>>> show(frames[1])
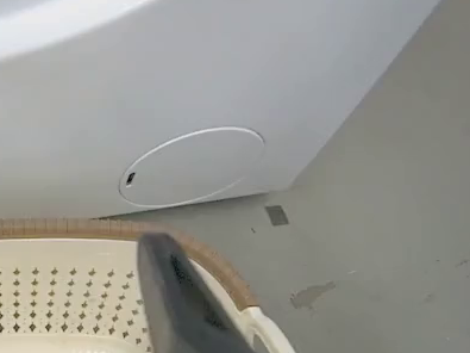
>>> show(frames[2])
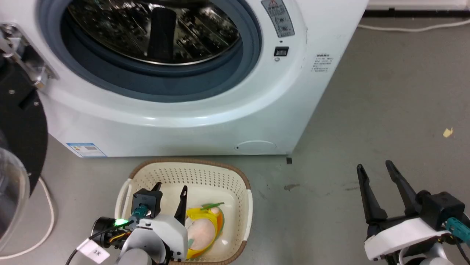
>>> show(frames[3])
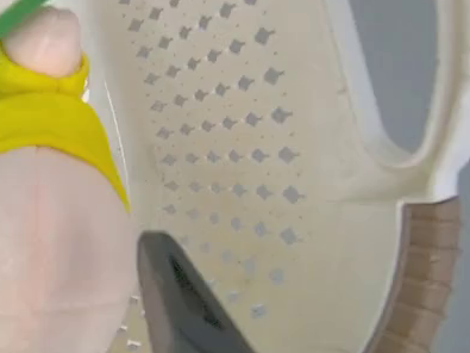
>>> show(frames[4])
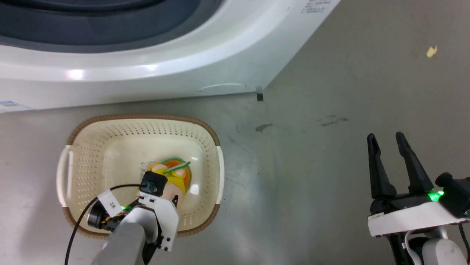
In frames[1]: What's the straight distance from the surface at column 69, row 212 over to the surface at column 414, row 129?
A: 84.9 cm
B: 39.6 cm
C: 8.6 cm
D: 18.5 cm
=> B
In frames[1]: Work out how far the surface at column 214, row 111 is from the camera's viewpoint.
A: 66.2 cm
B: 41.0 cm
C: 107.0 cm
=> B
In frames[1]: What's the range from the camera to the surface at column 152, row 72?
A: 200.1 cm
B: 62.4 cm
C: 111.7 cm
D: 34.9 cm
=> D
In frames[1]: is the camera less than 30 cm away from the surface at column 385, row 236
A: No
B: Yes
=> A
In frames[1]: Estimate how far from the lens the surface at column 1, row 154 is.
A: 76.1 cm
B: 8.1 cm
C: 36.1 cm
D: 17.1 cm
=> C
